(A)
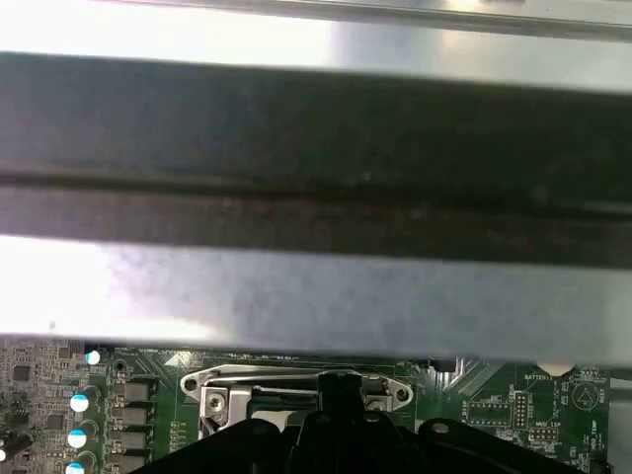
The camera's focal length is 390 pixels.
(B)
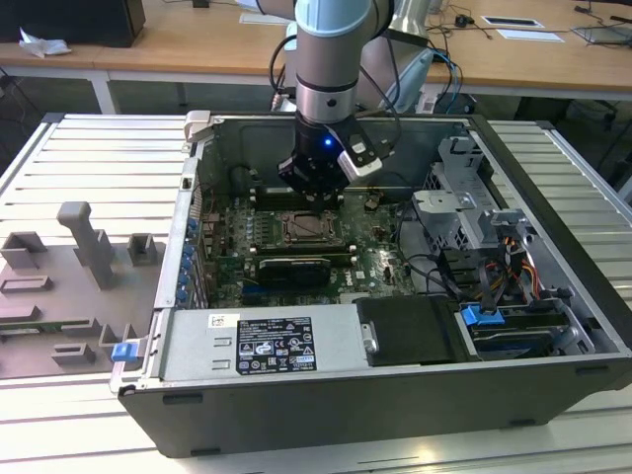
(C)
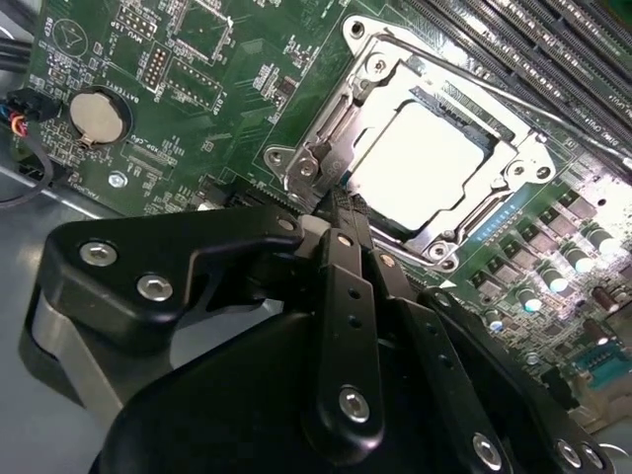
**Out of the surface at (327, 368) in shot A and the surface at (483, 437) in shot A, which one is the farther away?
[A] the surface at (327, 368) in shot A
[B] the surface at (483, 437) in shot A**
A

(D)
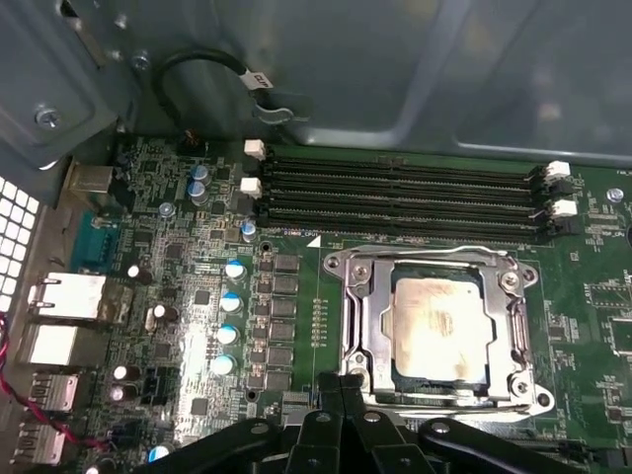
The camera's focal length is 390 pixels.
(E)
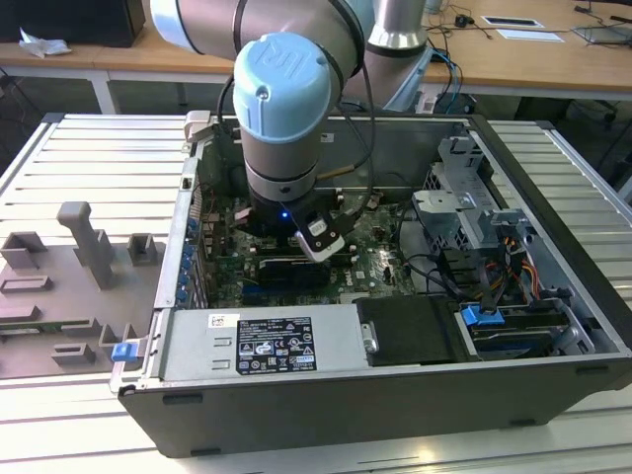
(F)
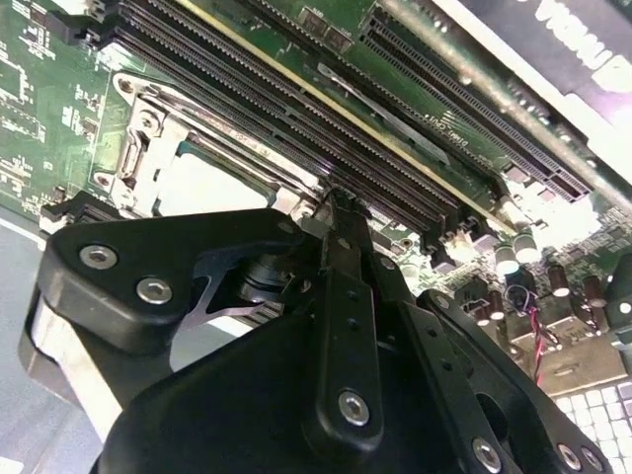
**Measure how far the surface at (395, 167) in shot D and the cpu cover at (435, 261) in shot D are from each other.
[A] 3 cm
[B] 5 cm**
B

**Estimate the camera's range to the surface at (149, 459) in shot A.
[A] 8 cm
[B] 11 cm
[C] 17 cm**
C

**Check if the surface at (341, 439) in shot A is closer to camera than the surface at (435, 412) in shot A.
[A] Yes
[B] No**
A

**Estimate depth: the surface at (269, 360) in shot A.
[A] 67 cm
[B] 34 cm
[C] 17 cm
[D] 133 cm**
C

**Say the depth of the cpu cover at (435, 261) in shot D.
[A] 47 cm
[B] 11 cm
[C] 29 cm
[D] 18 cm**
D

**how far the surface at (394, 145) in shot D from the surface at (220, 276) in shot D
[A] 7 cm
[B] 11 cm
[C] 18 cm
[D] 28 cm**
B

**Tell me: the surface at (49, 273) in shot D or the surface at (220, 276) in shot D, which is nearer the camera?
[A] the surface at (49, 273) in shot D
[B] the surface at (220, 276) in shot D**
A

